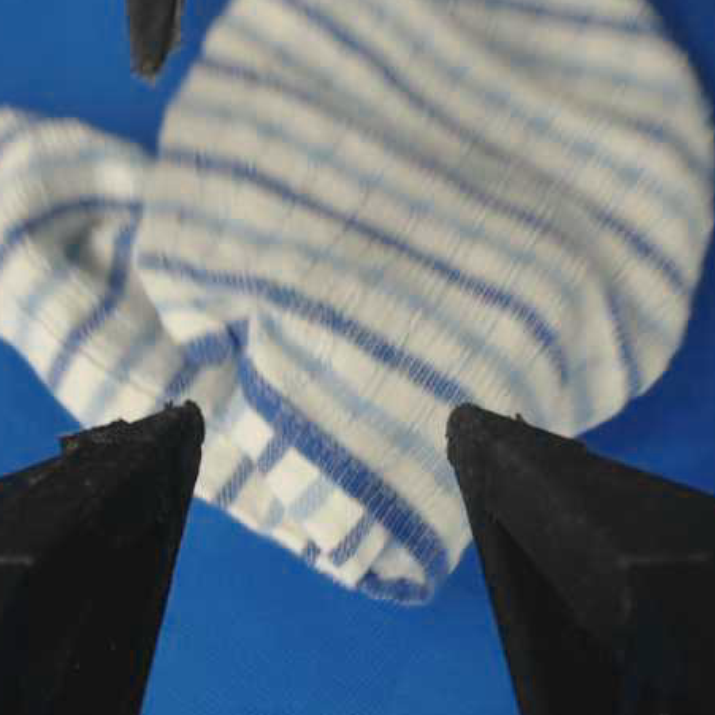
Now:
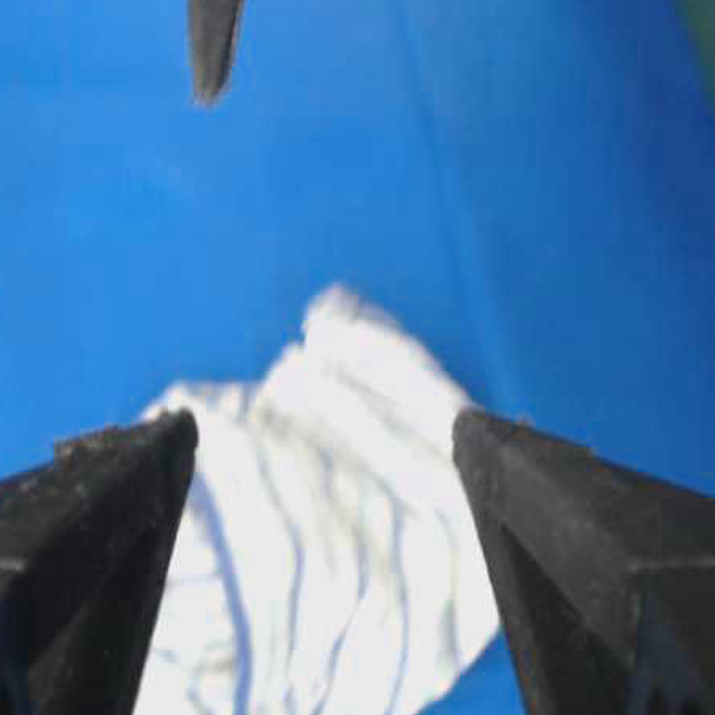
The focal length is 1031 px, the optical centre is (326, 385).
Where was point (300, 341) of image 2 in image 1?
out of view
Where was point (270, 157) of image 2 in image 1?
out of view
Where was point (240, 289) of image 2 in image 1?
out of view
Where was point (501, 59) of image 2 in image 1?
out of view
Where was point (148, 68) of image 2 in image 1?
out of view
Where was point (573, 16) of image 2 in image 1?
out of view
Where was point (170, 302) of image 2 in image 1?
out of view
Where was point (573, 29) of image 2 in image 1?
out of view
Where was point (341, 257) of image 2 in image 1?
out of view
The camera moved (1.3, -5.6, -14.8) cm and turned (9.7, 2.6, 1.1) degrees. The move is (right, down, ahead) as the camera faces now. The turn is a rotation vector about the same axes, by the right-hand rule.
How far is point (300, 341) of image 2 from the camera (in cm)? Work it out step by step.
In image 1: out of view, so can't triangulate
Estimated depth ≈ 46.2 cm
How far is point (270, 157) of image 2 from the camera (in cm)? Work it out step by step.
In image 1: out of view, so can't triangulate
Estimated depth ≈ 49.4 cm
